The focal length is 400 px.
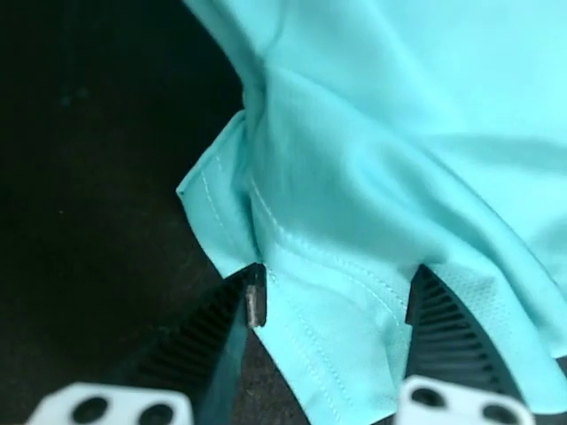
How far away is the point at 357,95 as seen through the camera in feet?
0.421

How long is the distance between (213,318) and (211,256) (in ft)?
0.125

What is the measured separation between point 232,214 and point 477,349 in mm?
81

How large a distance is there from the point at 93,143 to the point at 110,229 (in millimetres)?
28

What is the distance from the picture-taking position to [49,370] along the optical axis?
0.148 metres

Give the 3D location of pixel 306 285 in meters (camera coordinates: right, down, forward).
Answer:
(0.005, 0.026, 0.140)

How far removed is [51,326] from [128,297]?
30mm

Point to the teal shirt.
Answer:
[399, 133]

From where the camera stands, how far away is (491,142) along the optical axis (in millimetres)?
135

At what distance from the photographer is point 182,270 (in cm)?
13.9

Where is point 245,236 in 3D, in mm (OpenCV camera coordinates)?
(-15, 8, 135)

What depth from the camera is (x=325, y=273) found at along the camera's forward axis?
0.457 feet

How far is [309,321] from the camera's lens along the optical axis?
0.144 metres

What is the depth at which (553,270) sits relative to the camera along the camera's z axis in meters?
0.142

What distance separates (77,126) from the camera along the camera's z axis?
0.404 feet
